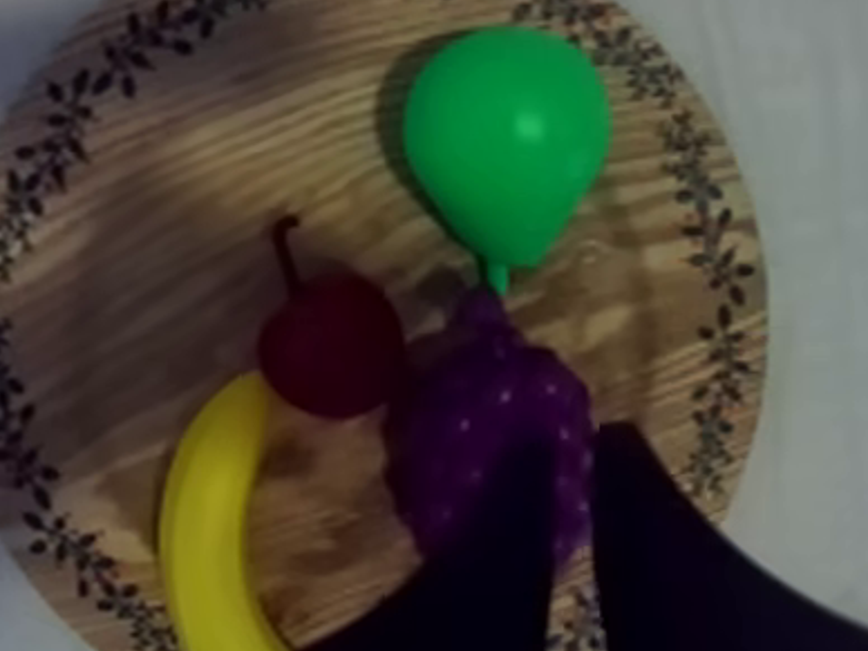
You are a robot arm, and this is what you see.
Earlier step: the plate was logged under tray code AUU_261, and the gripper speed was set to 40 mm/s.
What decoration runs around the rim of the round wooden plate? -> A dark pattern of leafy sprigs runs around the rim.
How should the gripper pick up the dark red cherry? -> Close the jaws gently around its round body rather than pulling on the thin stem.
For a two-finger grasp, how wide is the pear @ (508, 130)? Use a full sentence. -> The real width of the pear @ (508, 130) is roughly 7.1 cm.
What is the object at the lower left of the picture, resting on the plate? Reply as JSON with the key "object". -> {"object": "toy banana"}
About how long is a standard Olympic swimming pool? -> 50 metres
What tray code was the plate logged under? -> AUU_261
